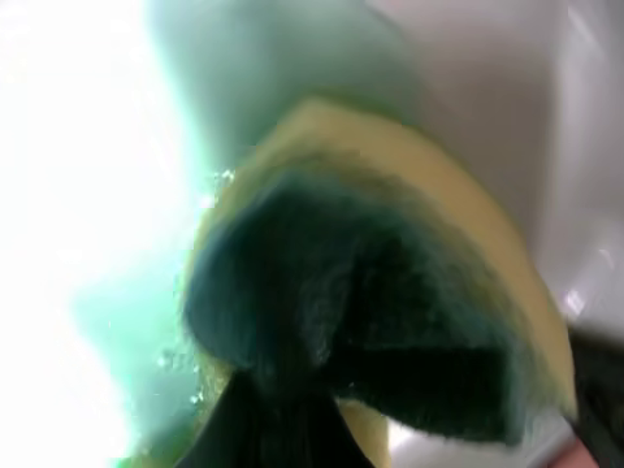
How far apart are pixel [589, 96] and pixel [441, 82] in real space, point to point? I get 37 millimetres.
At what distance from the camera does pixel [64, 403] appear? Roughly 88 millimetres from the viewpoint.
How far are pixel [141, 161] and pixel [64, 403] from each other? Approximately 60 millimetres.
What's the z-distance of pixel [589, 96] from the camera? Roughly 93 millimetres from the viewpoint.
How far away does pixel [178, 445] sit from the point where this was shot? I'd say 107 millimetres.
Ranking pixel [551, 141] and pixel [141, 161] by distance from the camera, which comes out farther? Pixel [551, 141] is further.
From where this photo was taken, how far away is pixel [441, 82]? I'd say 80 millimetres.
From this vantage point, how far off is pixel [9, 134]? About 60 millimetres.
